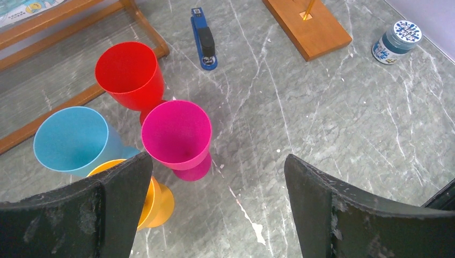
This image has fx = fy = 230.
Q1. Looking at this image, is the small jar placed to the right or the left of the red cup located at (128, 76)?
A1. right

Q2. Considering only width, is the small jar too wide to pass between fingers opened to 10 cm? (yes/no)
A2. No

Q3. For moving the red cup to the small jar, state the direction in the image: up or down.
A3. up

